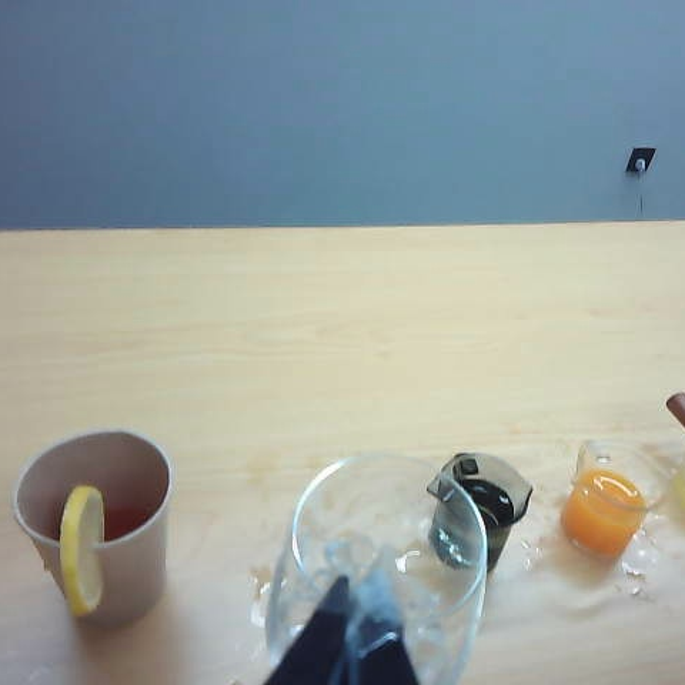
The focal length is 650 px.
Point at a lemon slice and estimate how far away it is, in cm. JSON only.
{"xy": [82, 520], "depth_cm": 29.0}
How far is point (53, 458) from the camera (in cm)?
34.4
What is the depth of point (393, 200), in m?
1.984
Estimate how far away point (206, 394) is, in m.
0.517
